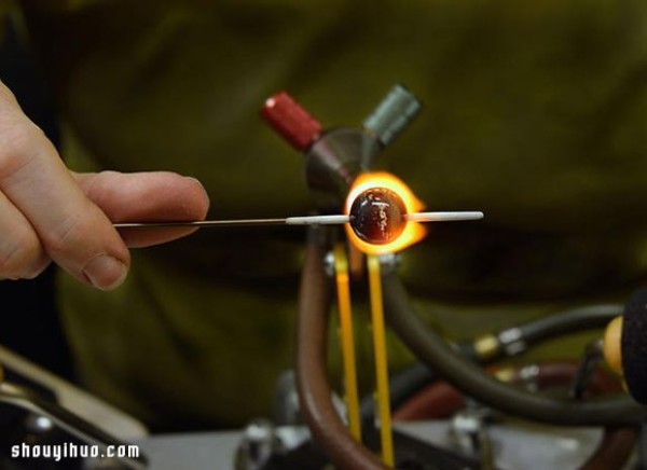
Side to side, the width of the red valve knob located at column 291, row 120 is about 1.5 cm.
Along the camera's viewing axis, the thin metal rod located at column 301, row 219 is 49.6 cm out.
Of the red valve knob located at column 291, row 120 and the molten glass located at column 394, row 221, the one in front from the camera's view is the molten glass.
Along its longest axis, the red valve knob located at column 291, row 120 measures 2.6 cm.
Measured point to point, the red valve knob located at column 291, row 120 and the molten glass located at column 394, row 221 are 11.4 cm apart.
